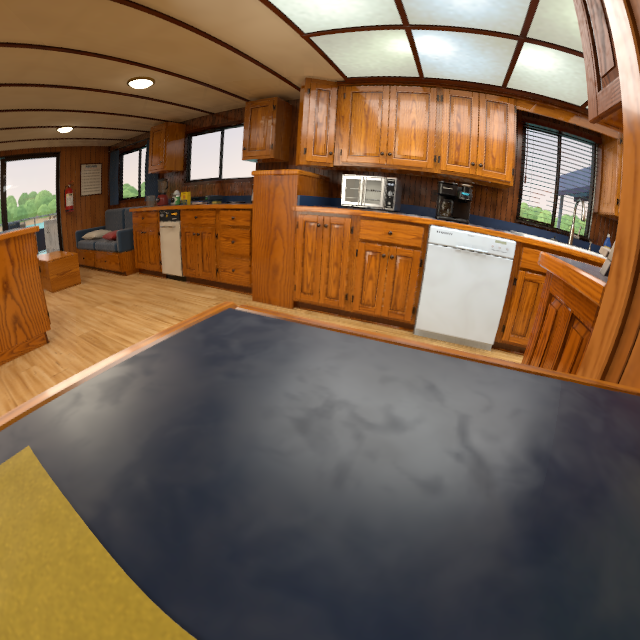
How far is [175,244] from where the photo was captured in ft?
10.55

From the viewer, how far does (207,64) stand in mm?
1730

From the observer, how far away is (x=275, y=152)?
275.0 centimetres

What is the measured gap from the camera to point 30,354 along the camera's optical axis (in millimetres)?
1603

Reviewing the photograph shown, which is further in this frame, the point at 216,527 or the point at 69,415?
the point at 69,415

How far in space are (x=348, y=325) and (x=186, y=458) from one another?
2.40 metres

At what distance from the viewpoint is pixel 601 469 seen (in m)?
0.10

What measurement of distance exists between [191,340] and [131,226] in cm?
497.8

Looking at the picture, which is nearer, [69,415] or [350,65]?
[69,415]

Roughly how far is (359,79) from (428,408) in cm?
281.3

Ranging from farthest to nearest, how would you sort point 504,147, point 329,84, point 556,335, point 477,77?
1. point 329,84
2. point 504,147
3. point 477,77
4. point 556,335

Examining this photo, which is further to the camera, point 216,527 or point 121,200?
point 121,200

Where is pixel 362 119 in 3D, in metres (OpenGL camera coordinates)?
(0.358, 1.691, -2.231)

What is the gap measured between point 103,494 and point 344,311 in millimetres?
2562

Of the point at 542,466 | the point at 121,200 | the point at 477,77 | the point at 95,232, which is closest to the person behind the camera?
the point at 542,466

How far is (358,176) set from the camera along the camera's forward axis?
7.903 feet

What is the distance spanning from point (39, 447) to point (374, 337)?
0.24 m

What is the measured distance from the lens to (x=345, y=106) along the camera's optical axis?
2238 millimetres

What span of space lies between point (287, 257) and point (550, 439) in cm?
259.0

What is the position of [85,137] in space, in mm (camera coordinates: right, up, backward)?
(-3476, 2706, -3113)

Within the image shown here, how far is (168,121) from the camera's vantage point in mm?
3201

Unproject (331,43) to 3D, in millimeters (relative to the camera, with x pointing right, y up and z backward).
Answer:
(76, 1820, -1476)

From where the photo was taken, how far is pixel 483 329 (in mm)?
2096
